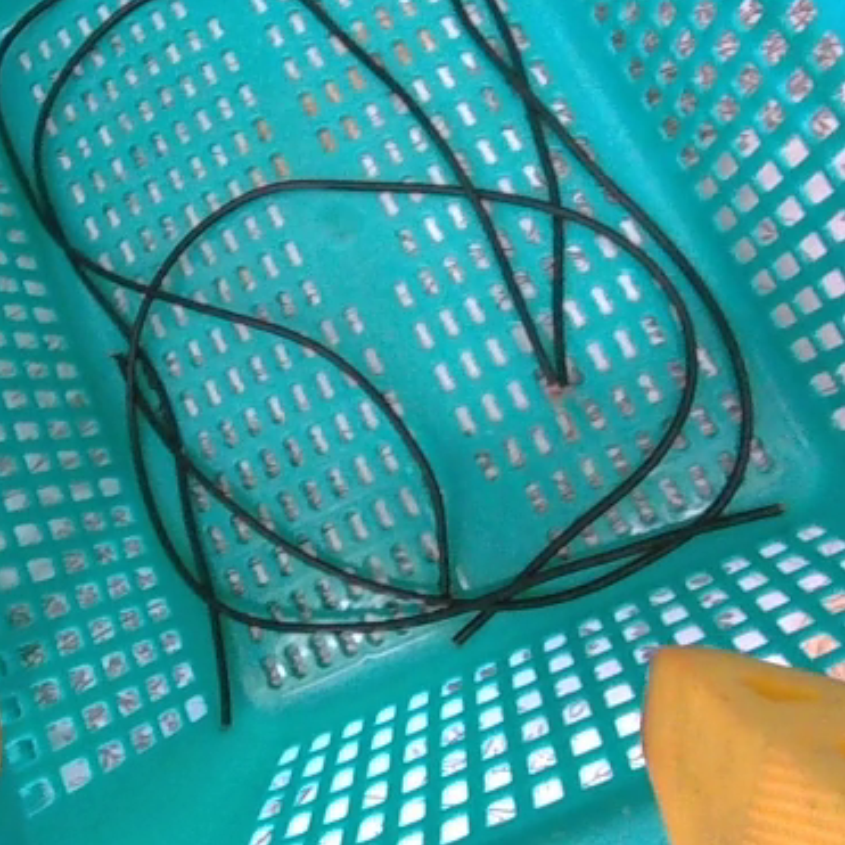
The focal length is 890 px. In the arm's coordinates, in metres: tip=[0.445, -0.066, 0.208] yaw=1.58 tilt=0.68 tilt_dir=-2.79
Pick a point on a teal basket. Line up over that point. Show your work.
Teal basket: at (741, 28)
Spot straight below the gripper: (475, 586)
Offset right in the image ≈ 0.076 m
Offset up in the image ≈ 0.133 m
Image right, in the arm's axes = (cos(yaw), sin(yaw)) = (cos(1.58), sin(1.58)) = (-0.009, 1.000)
Image up, in the arm's axes = (-sin(yaw), cos(yaw)) = (-1.000, -0.009)
Move = offset right × image right + offset up × image up = 0.076 × (-0.009, 1.000) + 0.133 × (-1.000, -0.009) = (-0.134, 0.075) m
Goal = tip + move = (0.445, -0.066) + (-0.134, 0.075) = (0.311, 0.009) m
Distance to move = √((-0.134)² + 0.075²) = 0.154 m
Lined up already (within 0.02 m)? 0.154 ≥ 0.02, so no
